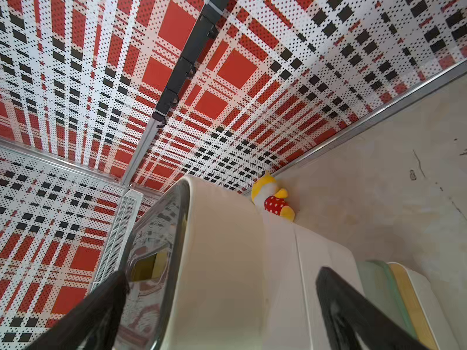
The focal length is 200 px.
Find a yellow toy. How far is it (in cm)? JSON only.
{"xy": [267, 194], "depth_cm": 62.5}
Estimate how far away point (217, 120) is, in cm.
57.3
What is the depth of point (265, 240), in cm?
16.9
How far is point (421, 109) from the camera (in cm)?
41.6
